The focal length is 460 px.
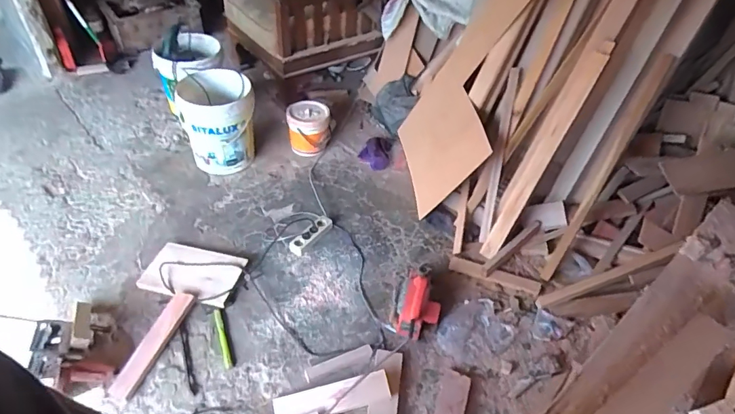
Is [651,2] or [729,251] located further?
[651,2]

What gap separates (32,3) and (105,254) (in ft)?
4.470

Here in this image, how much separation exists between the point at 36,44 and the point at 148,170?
980mm

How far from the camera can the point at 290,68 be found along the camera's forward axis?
2249mm

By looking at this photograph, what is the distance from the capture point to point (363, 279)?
5.630ft

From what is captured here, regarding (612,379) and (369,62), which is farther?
(369,62)

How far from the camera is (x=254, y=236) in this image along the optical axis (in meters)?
1.803

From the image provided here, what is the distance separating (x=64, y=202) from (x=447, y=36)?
194.4 centimetres

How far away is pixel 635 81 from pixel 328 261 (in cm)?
134.5

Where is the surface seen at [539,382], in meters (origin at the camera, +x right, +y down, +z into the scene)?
(0.545, 0.555, 1.453)

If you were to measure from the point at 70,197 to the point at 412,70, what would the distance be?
1.805 meters

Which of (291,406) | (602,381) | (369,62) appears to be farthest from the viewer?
(369,62)

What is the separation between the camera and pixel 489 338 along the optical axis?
1565 mm

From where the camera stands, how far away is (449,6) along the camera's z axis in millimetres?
2299

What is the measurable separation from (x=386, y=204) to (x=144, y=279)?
3.240 feet

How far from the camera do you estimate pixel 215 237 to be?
1.799 m

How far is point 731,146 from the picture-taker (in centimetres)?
183.7

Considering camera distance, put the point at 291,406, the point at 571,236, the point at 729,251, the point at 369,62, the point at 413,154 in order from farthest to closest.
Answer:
the point at 369,62 → the point at 413,154 → the point at 571,236 → the point at 291,406 → the point at 729,251

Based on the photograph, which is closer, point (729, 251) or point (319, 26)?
point (729, 251)

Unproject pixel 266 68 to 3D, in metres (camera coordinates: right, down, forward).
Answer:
(-0.562, -0.764, 2.541)

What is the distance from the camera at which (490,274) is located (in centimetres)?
175.5

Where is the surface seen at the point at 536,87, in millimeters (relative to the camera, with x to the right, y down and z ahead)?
(680, -481, 1843)

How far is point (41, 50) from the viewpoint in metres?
2.322
